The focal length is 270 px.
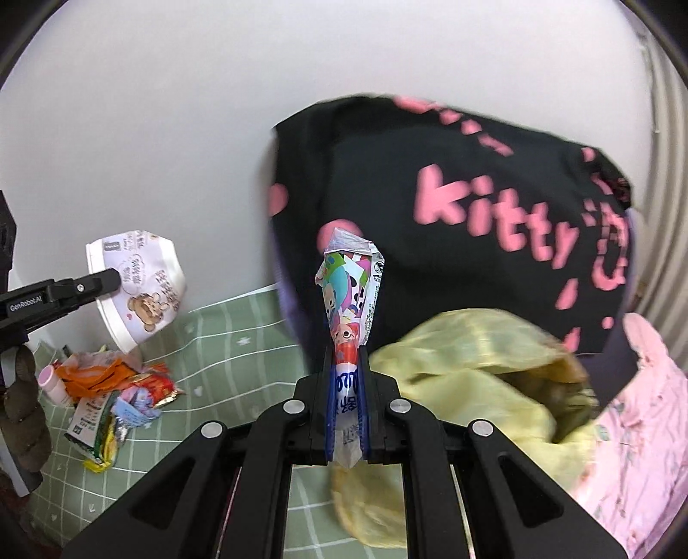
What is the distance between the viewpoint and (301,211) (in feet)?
0.829

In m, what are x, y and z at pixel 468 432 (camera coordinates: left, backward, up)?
(-0.036, -0.062, -0.041)

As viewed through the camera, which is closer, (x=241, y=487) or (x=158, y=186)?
(x=241, y=487)

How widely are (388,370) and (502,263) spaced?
0.183m

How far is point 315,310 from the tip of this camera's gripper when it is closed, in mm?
139

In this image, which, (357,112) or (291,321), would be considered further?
(291,321)

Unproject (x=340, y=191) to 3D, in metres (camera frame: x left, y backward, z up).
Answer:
(0.003, -0.231, 0.089)

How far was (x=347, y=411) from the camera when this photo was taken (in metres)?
0.097

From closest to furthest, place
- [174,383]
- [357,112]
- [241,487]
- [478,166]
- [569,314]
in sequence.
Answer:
[241,487], [357,112], [478,166], [174,383], [569,314]

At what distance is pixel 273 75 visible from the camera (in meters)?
0.223

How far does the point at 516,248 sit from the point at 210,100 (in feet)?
1.298

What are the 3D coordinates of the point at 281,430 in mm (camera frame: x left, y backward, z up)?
(18, -65, -40)

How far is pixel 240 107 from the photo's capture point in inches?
9.25

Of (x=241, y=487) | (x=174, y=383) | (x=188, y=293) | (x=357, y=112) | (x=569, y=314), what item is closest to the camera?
(x=241, y=487)

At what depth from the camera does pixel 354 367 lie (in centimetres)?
10.6

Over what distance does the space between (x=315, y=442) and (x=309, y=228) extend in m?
0.210

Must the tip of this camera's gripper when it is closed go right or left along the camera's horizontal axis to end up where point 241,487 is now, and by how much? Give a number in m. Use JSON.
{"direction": "left", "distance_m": 0.024}

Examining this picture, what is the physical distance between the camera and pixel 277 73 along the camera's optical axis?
0.223 metres

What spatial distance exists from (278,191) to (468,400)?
0.273m

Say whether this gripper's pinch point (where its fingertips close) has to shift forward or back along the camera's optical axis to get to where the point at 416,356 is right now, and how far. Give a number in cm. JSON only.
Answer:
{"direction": "forward", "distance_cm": 6.9}

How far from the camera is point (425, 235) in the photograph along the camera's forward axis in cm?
24.6

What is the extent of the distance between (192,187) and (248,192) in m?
0.073

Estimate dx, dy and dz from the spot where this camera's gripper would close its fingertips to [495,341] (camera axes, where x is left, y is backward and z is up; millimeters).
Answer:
(-126, -64, -7)

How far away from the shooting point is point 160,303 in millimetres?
184

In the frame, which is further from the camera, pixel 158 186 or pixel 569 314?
pixel 569 314

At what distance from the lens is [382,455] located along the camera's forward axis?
2.51 inches

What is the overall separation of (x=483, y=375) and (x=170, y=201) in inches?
14.90
